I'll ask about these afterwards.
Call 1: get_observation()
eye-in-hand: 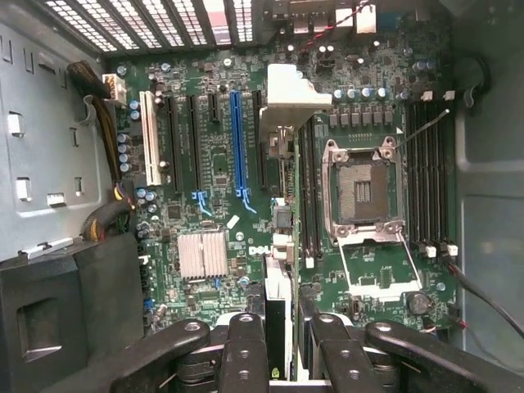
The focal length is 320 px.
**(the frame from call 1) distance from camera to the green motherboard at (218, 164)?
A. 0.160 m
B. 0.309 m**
B

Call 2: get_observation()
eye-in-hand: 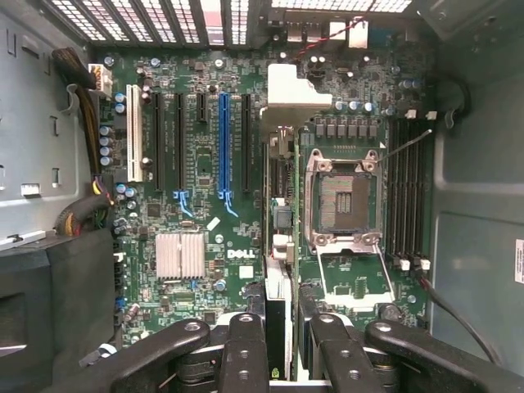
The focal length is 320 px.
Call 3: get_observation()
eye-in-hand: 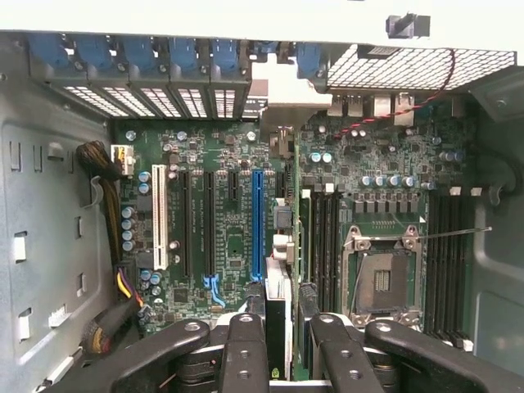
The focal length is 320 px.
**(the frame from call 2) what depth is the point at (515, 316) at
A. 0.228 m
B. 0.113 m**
A

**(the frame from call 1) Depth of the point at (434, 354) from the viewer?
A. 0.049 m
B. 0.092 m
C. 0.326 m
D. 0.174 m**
B

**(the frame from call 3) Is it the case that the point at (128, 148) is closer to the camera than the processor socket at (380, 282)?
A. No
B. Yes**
B

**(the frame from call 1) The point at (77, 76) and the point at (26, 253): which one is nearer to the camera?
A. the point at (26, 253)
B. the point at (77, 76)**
A

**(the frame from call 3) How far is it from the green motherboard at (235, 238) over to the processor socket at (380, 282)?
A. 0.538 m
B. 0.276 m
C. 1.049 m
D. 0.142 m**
D

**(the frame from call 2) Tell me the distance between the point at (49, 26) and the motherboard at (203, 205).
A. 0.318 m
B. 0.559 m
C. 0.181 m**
C

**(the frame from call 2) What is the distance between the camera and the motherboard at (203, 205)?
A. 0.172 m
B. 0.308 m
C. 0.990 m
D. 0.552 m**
B

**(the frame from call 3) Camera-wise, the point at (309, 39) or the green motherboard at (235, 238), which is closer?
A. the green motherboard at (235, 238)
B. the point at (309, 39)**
B

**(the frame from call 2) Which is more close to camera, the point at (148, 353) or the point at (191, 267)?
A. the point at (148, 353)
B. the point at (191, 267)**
A

